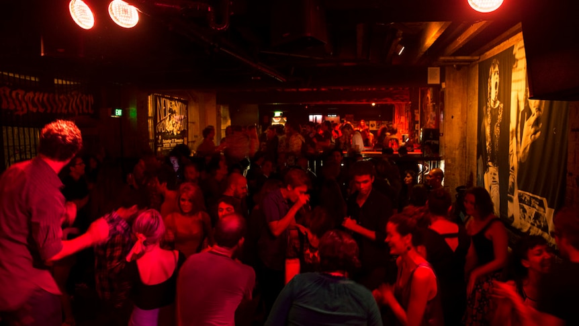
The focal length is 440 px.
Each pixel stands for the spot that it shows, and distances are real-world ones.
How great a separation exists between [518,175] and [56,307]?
20.2 feet

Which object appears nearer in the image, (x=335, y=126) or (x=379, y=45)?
(x=379, y=45)

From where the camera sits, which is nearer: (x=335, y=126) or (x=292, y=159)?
(x=292, y=159)

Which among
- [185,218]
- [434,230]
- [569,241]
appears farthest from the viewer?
[185,218]

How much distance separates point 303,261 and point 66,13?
10.6 ft

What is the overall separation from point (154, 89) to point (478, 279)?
993 centimetres

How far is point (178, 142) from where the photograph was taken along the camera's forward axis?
16062 millimetres

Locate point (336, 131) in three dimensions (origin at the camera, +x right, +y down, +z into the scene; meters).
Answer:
(1.84, -1.23, 16.98)

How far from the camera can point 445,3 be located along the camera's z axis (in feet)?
14.7

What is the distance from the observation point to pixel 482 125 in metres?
8.31

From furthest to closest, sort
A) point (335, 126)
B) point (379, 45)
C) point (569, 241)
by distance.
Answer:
1. point (335, 126)
2. point (379, 45)
3. point (569, 241)

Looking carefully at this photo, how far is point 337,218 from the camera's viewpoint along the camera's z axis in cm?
450

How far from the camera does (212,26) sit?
14.4 ft

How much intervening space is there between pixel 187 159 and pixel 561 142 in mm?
5803

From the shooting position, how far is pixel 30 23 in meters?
6.71

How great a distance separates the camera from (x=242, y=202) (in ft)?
16.7

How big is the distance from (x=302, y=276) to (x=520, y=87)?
5412 millimetres

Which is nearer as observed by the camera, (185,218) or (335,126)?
(185,218)

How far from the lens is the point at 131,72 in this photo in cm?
1105

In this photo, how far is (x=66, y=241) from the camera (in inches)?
97.4

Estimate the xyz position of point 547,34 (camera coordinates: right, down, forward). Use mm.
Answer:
(2123, -1057, 3594)

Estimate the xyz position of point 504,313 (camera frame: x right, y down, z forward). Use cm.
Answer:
(123, 86, 249)

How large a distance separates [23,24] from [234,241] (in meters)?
6.12
